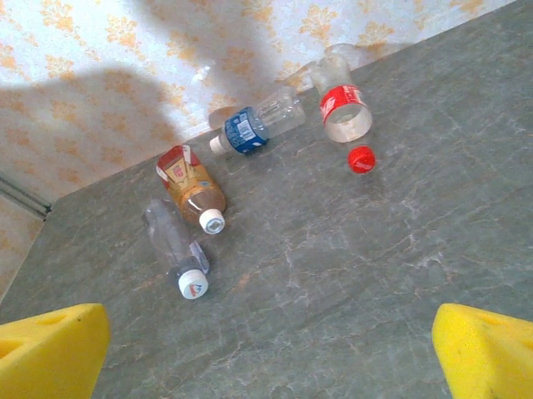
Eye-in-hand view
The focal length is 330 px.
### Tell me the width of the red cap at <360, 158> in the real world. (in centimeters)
About 3.1cm, judging by the image.

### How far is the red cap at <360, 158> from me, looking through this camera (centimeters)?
The camera is 36.9cm from the red cap at <360, 158>.

